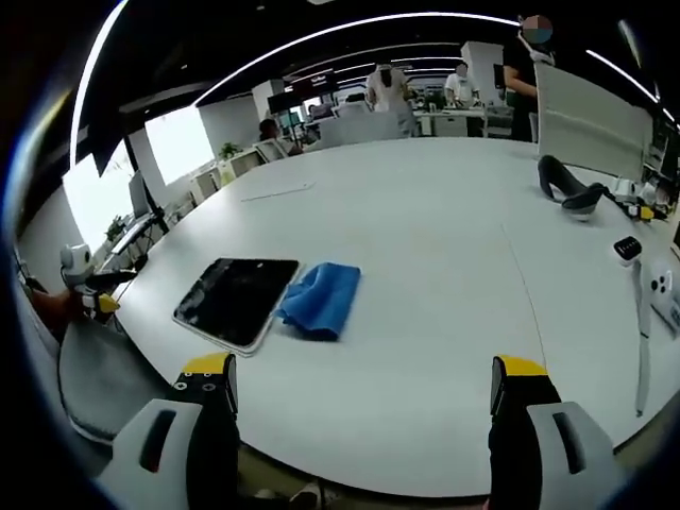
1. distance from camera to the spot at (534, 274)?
About 22.2 centimetres
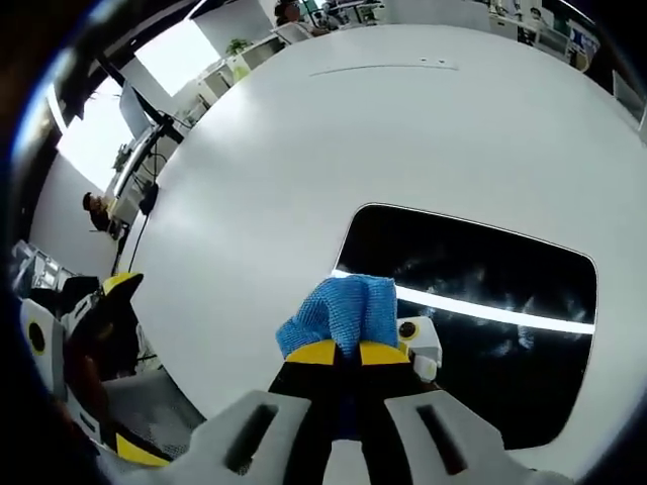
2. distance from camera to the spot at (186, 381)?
About 16.1 centimetres
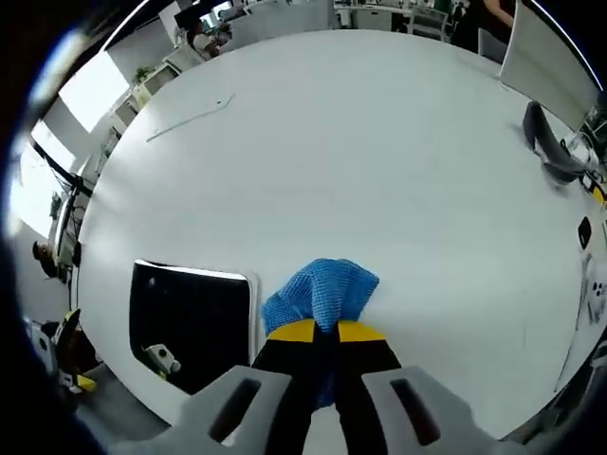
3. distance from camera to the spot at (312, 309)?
About 10.6 centimetres
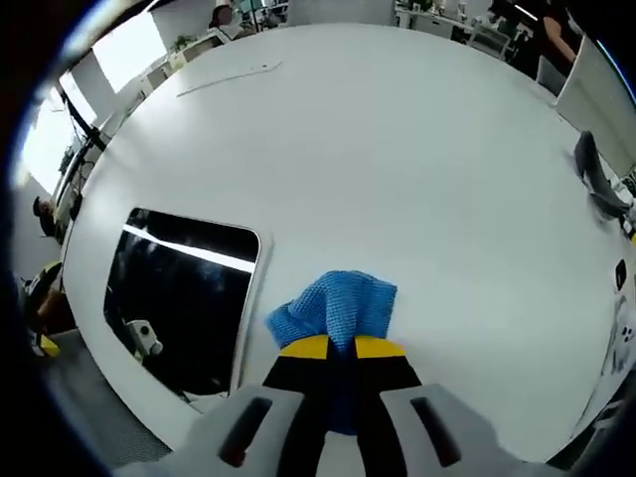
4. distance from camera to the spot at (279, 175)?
About 17.9 centimetres
